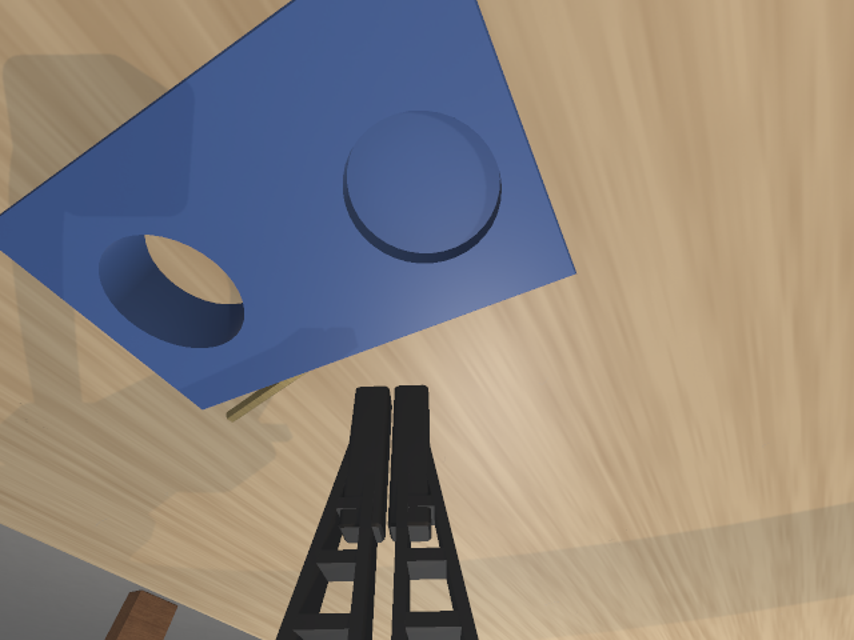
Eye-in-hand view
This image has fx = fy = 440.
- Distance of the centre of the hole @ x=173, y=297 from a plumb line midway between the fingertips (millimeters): 78 millimeters
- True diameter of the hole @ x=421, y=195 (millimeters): 42 millimeters
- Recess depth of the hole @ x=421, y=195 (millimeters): 6 millimeters
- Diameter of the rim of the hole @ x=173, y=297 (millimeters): 46 millimeters
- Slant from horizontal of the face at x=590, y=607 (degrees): 0 deg
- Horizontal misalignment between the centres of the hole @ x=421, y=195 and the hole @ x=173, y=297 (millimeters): 90 millimeters
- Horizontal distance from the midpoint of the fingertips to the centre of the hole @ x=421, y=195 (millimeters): 34 millimeters
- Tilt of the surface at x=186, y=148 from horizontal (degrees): 0 deg
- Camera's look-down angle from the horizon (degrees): 50 deg
